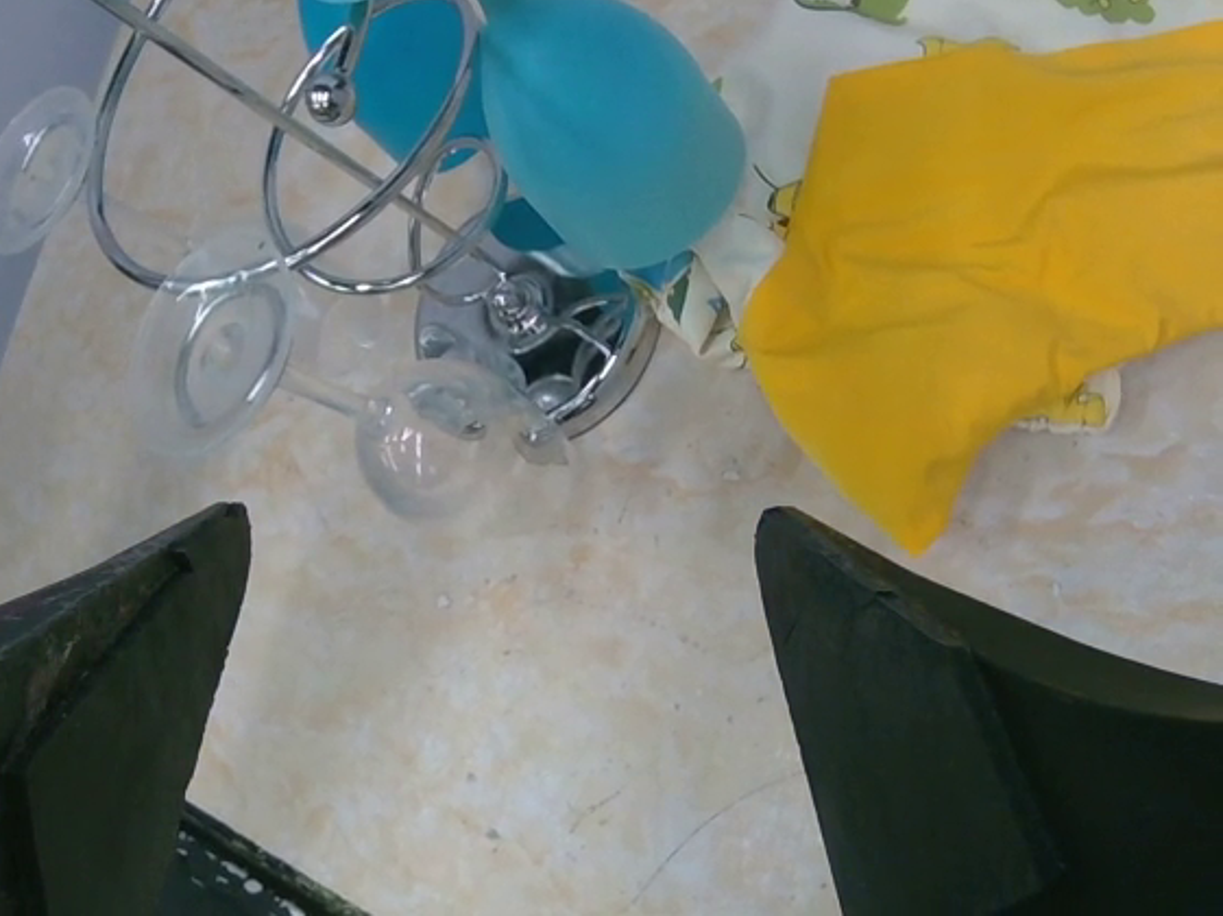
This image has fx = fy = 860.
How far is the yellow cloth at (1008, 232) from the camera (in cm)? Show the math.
Actual size ≈ 15.2 cm
Edges: (884, 68), (1109, 365)
Size in pixels = √((1109 - 884)² + (365 - 68)²) = 373 px
Distance from the camera = focal length · actual size / size in pixels = 860 · 15.2 / 373 = 35.0 cm
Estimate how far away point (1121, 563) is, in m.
0.325
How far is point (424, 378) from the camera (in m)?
0.321
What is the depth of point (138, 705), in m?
0.103
